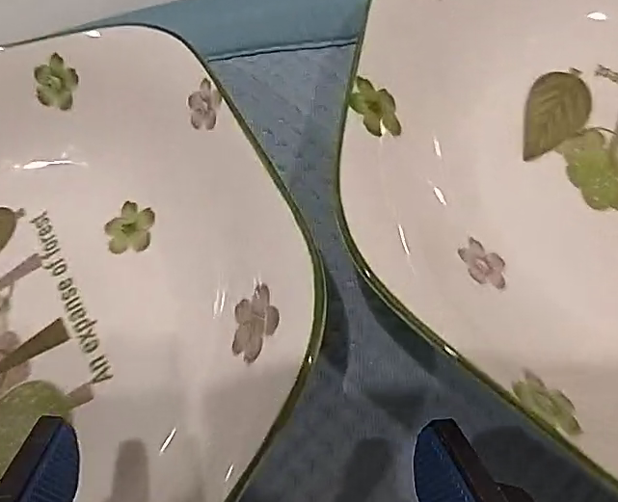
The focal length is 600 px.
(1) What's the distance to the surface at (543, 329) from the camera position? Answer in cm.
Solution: 13.6 centimetres.
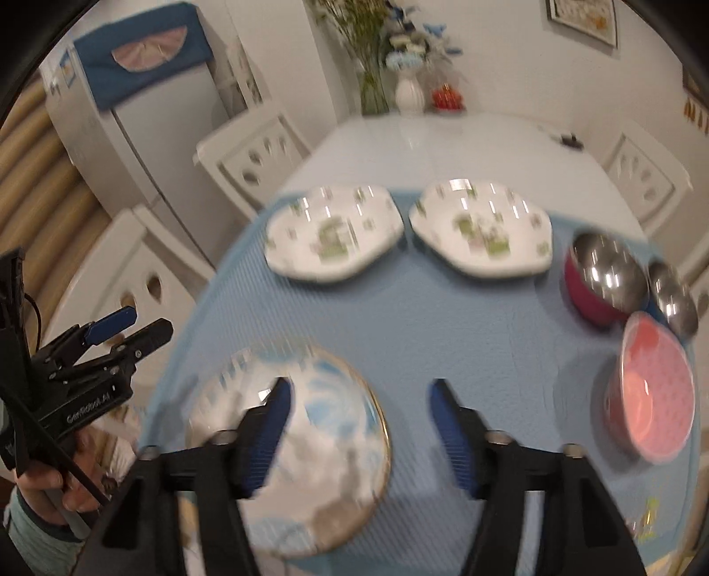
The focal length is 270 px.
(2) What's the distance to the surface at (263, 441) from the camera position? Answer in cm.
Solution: 7.7 centimetres.
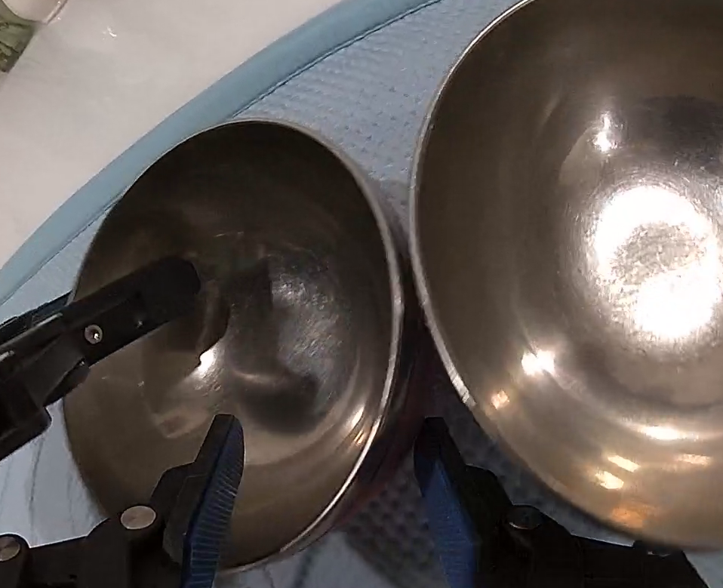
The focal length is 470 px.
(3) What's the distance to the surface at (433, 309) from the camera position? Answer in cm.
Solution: 8.1 centimetres.
